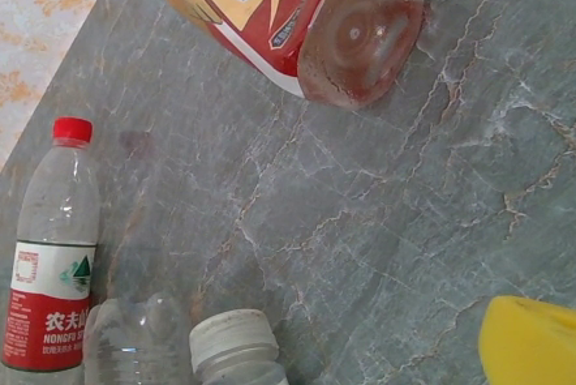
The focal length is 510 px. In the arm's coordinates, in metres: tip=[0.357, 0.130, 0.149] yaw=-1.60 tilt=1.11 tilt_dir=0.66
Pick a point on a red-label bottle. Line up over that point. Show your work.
Red-label bottle: at (293, 1)
Where the gripper would land: (535, 305)
Gap right in the image ~ -0.046 m
Gap up in the image ~ 0.116 m
Image right, in the arm's axes = (cos(yaw), sin(yaw)) = (cos(-1.60), sin(-1.60)) = (-0.029, -1.000)
Image up, in the arm's axes = (-sin(yaw), cos(yaw)) = (1.000, -0.029)
Move = gap right * image right + gap up * image up = -0.046 * (-0.029, -1.000) + 0.116 * (1.000, -0.029) = (0.117, 0.043) m
Target = tip + move = (0.357, 0.130) + (0.117, 0.043) = (0.474, 0.173) m
Length of the move = sqrt(0.117**2 + 0.043**2) = 0.125 m
Lined up before moving (within 0.02 m)? 0.125 >= 0.02, so no
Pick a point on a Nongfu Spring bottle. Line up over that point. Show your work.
Nongfu Spring bottle: at (50, 269)
Where the gripper would land: (535, 305)
Gap right in the image ~ -0.308 m
Gap up in the image ~ 0.020 m
Image right, in the arm's axes = (cos(yaw), sin(yaw)) = (cos(-1.60), sin(-1.60)) = (-0.029, -1.000)
Image up, in the arm's axes = (-sin(yaw), cos(yaw)) = (1.000, -0.029)
Move = gap right * image right + gap up * image up = -0.308 * (-0.029, -1.000) + 0.020 * (1.000, -0.029) = (0.029, 0.307) m
Target = tip + move = (0.357, 0.130) + (0.029, 0.307) = (0.386, 0.437) m
Length of the move = sqrt(0.029**2 + 0.307**2) = 0.308 m
Lined up before moving (within 0.02 m)? 0.308 >= 0.02, so no
